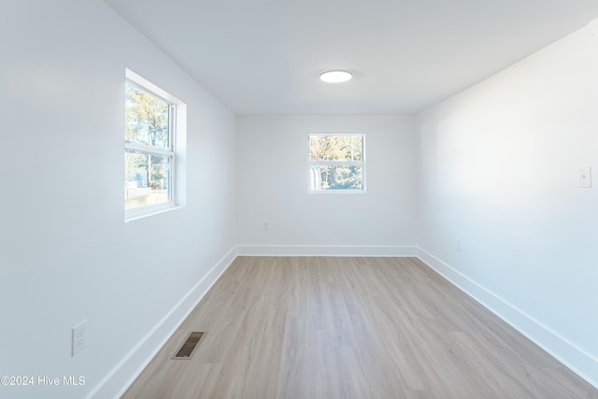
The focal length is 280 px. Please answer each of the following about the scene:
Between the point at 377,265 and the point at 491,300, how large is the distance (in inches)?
60.7

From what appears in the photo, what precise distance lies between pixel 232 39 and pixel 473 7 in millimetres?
1514

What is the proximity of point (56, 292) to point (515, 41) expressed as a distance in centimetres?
312

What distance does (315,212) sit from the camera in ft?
14.9

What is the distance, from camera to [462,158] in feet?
10.7

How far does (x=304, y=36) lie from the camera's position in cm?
199

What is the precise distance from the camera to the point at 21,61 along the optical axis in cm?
110

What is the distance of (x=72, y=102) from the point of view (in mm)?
1346

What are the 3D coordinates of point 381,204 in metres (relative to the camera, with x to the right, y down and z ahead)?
(1.32, 0.07, 4.55)

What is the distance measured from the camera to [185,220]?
2660 millimetres

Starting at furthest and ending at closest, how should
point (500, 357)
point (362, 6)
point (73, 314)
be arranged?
point (500, 357), point (362, 6), point (73, 314)

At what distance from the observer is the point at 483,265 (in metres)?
2.85

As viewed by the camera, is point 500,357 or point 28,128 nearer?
point 28,128

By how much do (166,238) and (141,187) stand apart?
1.47 feet

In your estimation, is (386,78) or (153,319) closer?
(153,319)

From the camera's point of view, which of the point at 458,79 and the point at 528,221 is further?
the point at 458,79

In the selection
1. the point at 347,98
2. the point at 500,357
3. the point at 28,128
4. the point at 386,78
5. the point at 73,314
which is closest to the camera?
the point at 28,128

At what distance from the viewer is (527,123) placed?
7.54ft

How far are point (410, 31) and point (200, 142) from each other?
218cm

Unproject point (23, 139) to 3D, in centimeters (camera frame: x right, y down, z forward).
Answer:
(-107, -23, 111)

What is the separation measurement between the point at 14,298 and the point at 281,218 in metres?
3.58

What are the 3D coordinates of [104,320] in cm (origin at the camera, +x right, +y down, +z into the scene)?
(-106, 66, 155)

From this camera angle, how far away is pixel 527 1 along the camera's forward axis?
1.58 m
